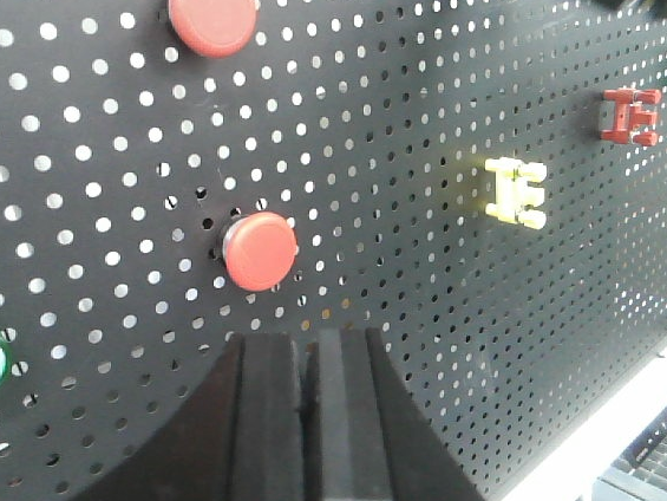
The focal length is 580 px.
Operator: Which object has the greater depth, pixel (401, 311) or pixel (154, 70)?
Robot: Pixel (401, 311)
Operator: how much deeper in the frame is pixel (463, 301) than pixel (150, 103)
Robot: 189 mm
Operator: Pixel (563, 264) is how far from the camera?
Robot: 520 mm
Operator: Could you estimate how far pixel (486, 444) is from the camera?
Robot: 512 mm
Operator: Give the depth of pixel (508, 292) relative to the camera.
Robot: 472 mm
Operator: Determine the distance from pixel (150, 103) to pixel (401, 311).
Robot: 220 mm
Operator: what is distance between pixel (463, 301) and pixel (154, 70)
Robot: 285 mm
